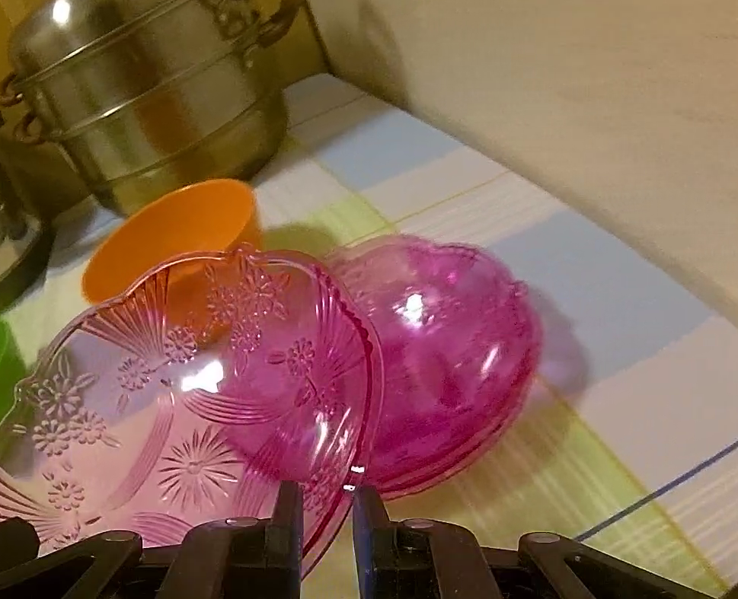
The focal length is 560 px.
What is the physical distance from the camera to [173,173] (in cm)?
56.2

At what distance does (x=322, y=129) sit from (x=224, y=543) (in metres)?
0.631

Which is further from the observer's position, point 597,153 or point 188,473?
point 597,153

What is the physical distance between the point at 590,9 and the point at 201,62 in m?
0.372

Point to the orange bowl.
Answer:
[177, 246]

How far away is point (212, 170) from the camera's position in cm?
57.7

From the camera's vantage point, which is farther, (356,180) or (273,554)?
(356,180)

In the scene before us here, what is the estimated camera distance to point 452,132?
0.578 meters

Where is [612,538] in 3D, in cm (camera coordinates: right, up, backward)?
(11.7, -10.9, -23.4)

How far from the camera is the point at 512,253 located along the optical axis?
0.404 meters

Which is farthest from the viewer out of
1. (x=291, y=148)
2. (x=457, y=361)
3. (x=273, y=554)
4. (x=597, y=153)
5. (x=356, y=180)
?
(x=291, y=148)

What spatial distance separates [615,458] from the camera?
0.869ft

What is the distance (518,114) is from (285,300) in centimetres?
32.4

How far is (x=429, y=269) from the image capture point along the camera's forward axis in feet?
1.180

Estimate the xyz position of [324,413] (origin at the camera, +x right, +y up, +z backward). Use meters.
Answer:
(-0.015, -0.038, -0.185)

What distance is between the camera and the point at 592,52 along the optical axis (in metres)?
0.319

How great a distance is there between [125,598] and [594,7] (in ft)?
1.182

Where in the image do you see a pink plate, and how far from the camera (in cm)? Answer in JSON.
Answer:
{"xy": [177, 414], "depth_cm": 21.7}

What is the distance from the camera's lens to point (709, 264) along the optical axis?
310 mm
